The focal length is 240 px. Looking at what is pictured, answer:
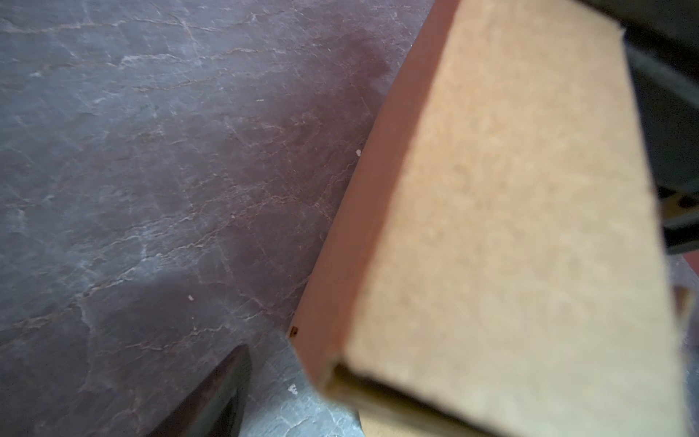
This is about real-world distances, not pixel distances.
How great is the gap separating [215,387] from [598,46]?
0.126 meters

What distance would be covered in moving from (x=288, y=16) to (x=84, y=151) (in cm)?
23.2

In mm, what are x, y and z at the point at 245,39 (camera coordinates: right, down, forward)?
(-100, -163, 242)

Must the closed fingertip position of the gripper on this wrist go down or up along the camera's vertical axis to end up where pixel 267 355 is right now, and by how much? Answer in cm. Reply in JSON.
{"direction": "down", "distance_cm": 2.8}

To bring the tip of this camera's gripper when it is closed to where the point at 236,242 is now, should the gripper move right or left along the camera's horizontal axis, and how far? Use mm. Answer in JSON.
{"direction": "left", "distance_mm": 75}

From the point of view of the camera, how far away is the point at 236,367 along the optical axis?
82 mm

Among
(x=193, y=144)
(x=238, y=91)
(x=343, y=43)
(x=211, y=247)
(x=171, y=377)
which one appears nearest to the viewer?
(x=171, y=377)

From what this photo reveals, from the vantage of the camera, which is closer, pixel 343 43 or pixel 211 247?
pixel 211 247

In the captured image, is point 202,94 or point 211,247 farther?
point 202,94

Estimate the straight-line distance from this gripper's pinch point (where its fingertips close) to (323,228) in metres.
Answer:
0.110

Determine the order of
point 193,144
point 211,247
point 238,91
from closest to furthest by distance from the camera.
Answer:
1. point 211,247
2. point 193,144
3. point 238,91

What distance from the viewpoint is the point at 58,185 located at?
0.148m

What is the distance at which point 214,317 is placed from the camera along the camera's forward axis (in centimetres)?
14.9

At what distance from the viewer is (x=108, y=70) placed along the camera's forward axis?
18.5 cm

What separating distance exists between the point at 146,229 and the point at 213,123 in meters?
0.090

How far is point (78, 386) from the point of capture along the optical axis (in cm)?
12.0

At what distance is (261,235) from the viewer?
17.6cm

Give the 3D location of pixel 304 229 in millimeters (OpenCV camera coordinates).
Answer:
(-32, 9, 189)

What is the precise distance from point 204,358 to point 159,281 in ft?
0.166

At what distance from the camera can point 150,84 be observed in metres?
0.192

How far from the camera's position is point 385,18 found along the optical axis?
0.343m

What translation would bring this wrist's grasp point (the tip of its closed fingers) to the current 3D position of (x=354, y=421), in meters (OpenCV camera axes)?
(0.005, 0.067, 0.058)

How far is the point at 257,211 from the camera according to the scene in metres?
0.182

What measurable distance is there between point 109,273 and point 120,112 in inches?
4.33

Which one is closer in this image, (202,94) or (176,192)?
(176,192)

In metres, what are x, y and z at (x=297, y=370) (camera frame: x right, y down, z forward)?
(-0.030, 0.089, 0.152)

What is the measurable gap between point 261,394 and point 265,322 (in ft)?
0.120
